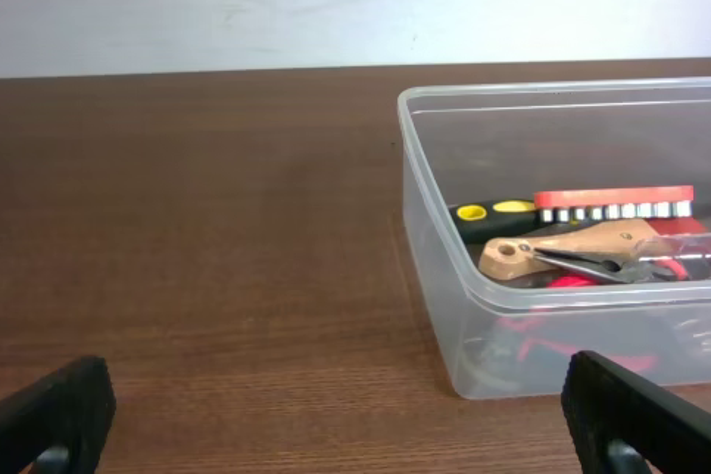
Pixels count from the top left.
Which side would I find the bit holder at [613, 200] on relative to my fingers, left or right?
right
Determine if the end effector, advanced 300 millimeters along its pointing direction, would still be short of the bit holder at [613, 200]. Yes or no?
No
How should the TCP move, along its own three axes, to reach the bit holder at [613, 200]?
Right 189 millimeters, down 68 millimeters, forward 231 millimeters
